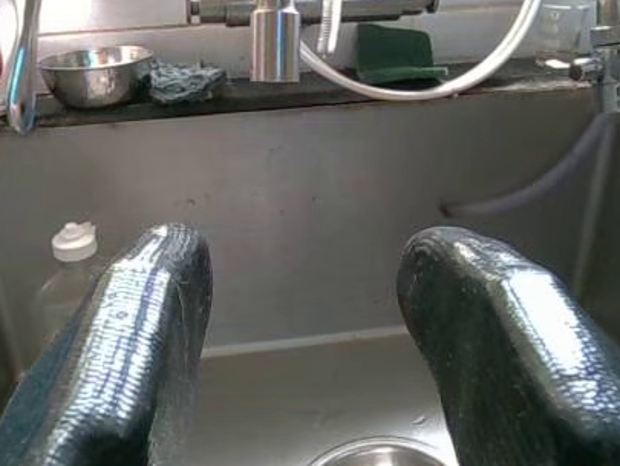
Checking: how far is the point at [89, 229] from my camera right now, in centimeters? 41.1 cm
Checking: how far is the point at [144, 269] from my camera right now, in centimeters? 7.4 cm
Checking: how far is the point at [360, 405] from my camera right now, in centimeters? 49.4 cm
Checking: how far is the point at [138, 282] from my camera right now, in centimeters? 7.1 cm
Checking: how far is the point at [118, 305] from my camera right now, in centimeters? 6.7 cm
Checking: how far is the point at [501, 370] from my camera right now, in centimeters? 6.9 cm
